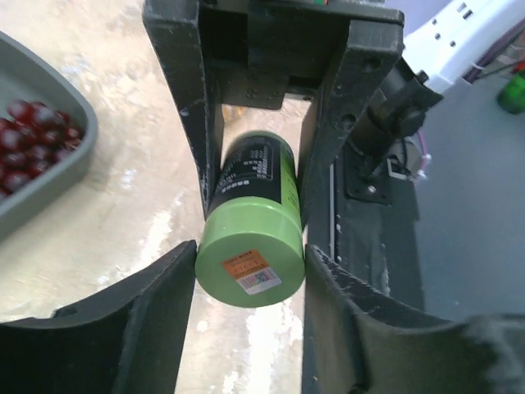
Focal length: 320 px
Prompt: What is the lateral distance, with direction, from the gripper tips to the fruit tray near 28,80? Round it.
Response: left by 27cm

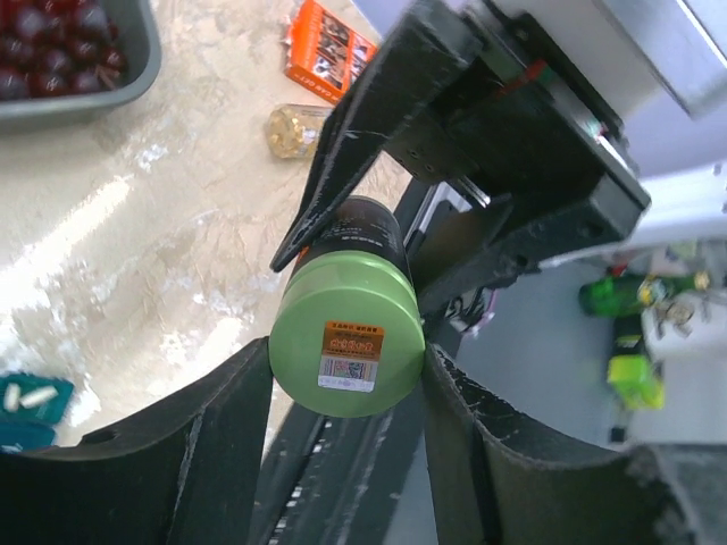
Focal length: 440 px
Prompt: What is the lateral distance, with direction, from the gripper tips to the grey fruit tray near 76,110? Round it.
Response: left by 18cm

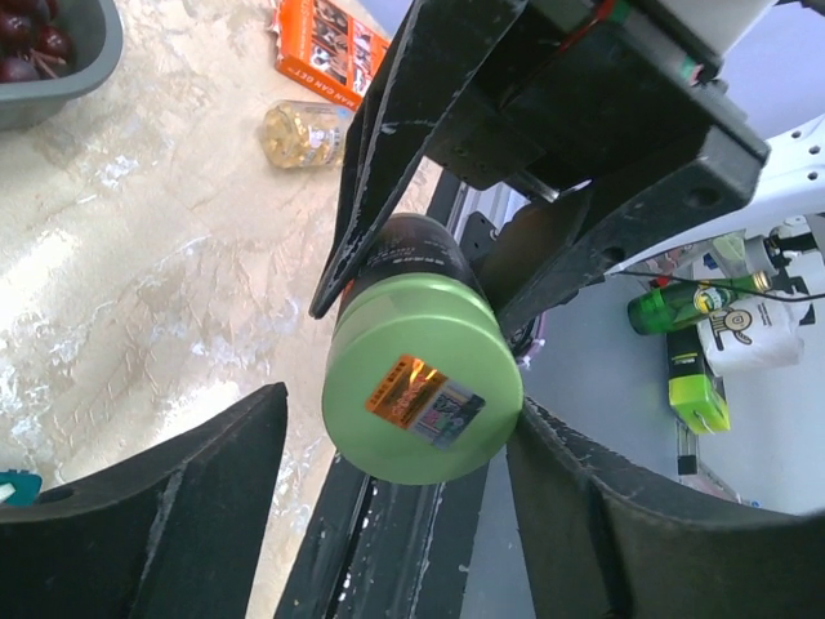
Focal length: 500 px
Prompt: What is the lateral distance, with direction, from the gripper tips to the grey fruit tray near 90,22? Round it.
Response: left by 18cm

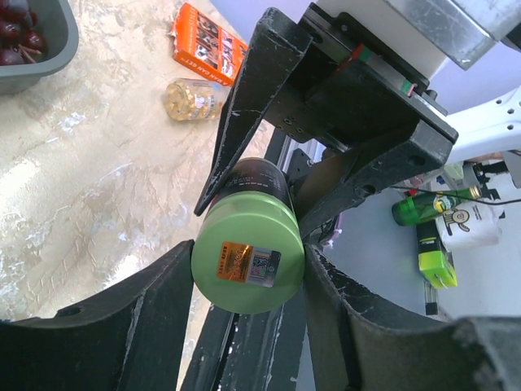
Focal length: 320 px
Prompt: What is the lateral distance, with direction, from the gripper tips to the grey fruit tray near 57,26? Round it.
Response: left by 18cm

